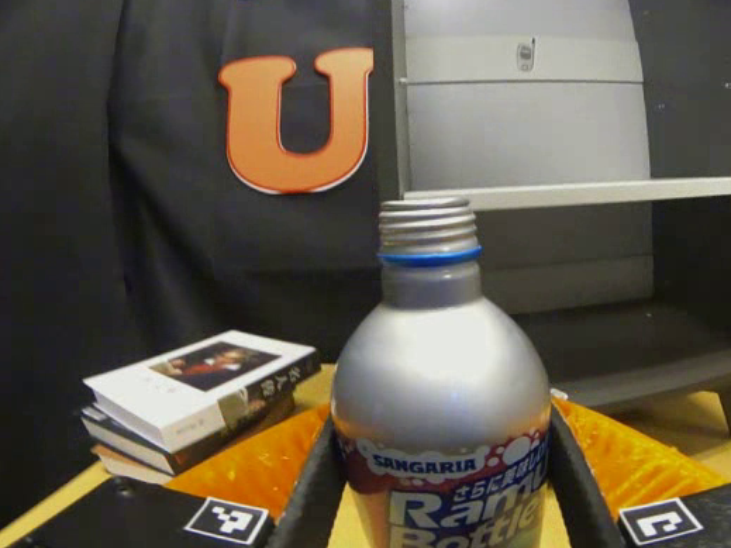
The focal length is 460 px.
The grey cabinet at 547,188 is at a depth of 0.286 metres.
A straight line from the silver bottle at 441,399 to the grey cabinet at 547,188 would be 0.240 metres long.
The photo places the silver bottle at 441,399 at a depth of 0.096 metres.
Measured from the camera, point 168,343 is 0.854 metres away.
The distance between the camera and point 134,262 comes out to 0.825 metres.
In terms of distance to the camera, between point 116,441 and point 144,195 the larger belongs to point 144,195.
